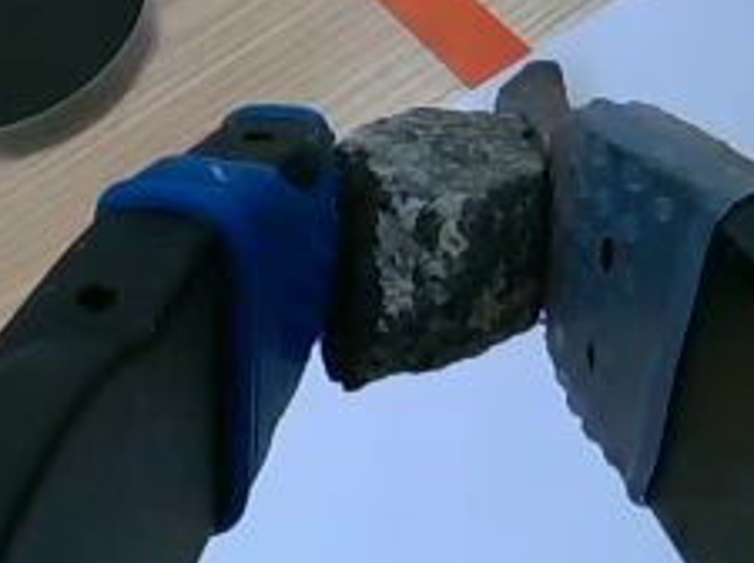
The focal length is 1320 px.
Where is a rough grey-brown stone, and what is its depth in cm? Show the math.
Position in the image: (420, 276)
Edges: (431, 368), (449, 108)
Apparent span = sqrt((449 - 431)^2 + (368 - 108)^2) = 261 px
Actual span ≈ 3.0 cm
Distance = focal length * actual span / apparent span = 1320 * 3.0 / 261 = 15.2 cm
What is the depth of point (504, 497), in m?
0.28
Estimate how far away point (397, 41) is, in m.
0.35
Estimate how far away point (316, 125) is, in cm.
13.9
